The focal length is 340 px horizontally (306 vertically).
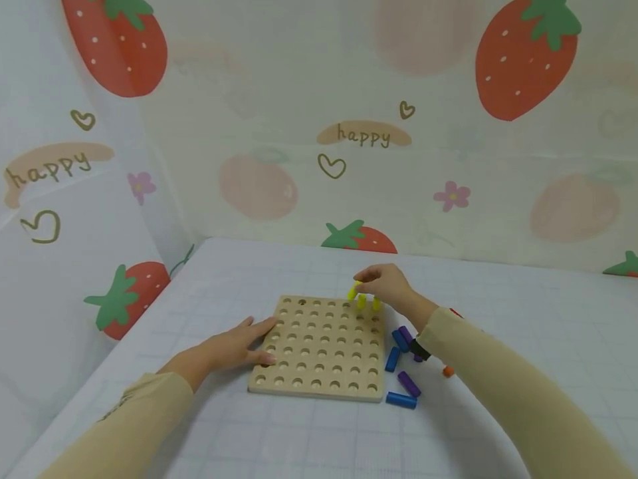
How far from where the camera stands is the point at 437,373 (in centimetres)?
49.6

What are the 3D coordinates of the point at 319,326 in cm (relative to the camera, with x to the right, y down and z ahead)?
(0.3, 16.1, 57.5)

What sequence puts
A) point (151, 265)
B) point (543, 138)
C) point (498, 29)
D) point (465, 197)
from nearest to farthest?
point (498, 29)
point (543, 138)
point (465, 197)
point (151, 265)

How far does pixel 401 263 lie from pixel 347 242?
131 mm

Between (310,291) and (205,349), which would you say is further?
(310,291)

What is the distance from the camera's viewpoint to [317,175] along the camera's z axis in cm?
65.8

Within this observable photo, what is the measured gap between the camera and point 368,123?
0.570 meters

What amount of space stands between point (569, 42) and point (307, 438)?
0.696m

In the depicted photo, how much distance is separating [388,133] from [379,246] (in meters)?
0.276

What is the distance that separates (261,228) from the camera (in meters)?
0.775

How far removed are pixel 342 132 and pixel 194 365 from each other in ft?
1.468

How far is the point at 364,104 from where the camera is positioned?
55.0cm

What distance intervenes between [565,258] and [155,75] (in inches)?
33.16

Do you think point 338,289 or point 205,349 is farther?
point 338,289

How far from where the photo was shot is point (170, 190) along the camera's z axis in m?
0.738

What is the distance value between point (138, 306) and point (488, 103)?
2.379 ft

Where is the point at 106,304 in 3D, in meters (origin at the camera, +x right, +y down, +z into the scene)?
(-0.350, 0.120, 0.622)

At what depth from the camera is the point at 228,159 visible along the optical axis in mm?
672

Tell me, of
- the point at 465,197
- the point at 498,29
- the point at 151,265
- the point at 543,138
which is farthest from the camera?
the point at 151,265

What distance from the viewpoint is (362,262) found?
0.731 meters

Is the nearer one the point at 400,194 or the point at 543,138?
the point at 543,138

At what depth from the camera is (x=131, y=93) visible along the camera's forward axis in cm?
61.0

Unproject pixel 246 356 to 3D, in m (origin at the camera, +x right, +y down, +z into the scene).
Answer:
(-0.100, 0.183, 0.500)
